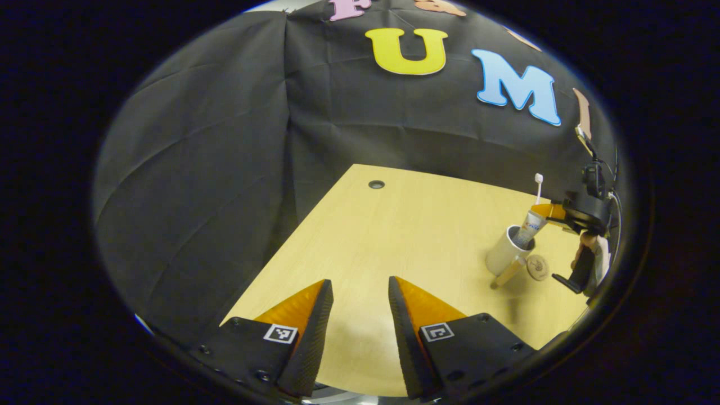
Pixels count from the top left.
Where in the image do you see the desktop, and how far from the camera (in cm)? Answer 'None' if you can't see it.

(394, 236), 46.2 cm

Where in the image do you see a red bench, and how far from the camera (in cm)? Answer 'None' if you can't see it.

None

